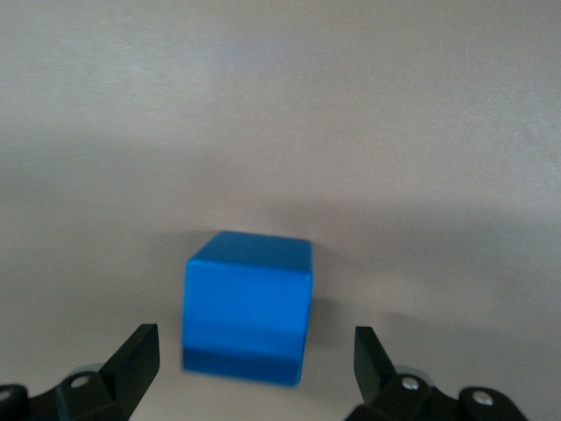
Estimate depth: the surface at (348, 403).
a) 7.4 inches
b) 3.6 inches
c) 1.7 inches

a) 7.4 inches

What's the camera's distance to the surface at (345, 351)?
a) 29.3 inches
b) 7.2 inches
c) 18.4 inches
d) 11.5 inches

b) 7.2 inches

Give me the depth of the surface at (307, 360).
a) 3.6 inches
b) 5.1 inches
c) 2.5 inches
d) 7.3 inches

d) 7.3 inches

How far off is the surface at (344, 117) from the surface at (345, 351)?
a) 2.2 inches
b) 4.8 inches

b) 4.8 inches

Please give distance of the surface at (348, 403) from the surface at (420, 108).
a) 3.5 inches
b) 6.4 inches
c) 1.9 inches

b) 6.4 inches

